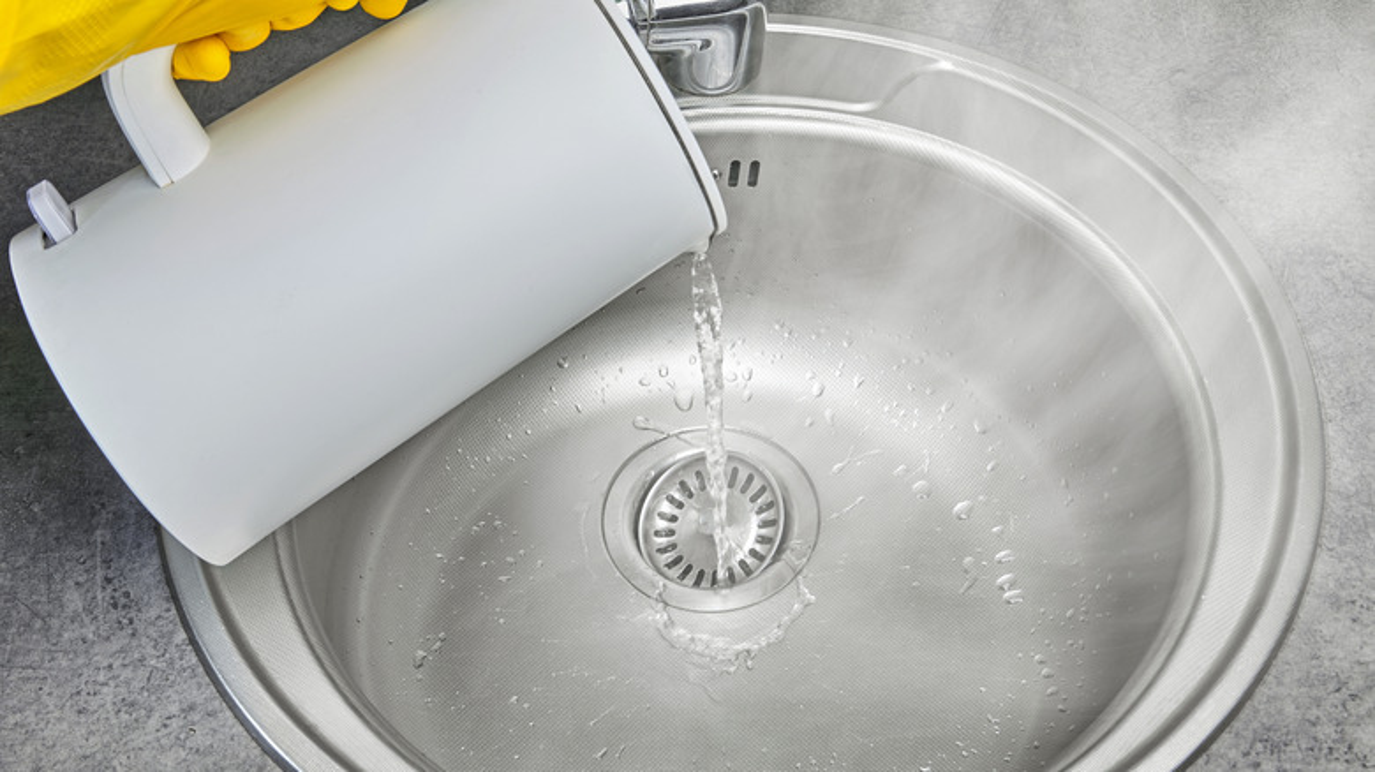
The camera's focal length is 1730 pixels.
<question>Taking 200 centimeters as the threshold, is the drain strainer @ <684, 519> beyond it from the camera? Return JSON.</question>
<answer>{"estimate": false}</answer>
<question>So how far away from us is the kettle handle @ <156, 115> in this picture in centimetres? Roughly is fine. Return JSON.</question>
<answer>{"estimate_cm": 67}</answer>
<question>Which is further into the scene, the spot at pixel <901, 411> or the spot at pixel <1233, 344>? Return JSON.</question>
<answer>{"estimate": "spot at pixel <901, 411>"}</answer>
